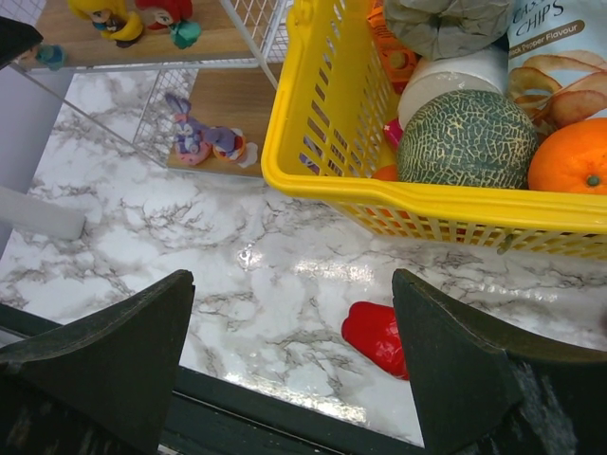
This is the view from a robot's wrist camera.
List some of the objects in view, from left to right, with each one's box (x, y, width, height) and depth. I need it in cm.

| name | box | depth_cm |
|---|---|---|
| white cylinder | [0, 187, 85, 53] | 54.0 |
| purple rabbit figurine | [165, 93, 47, 73] | 55.2 |
| yellow plastic basket | [262, 0, 345, 260] | 33.5 |
| red bell pepper | [341, 301, 68, 79] | 37.8 |
| orange snack packet | [367, 0, 50, 94] | 43.4 |
| orange fruit | [372, 164, 26, 17] | 40.3 |
| green melon | [397, 90, 142, 99] | 28.4 |
| white cylinder | [398, 46, 109, 84] | 33.9 |
| chips bag | [508, 0, 99, 140] | 27.7 |
| orange fruit | [528, 118, 79, 76] | 24.1 |

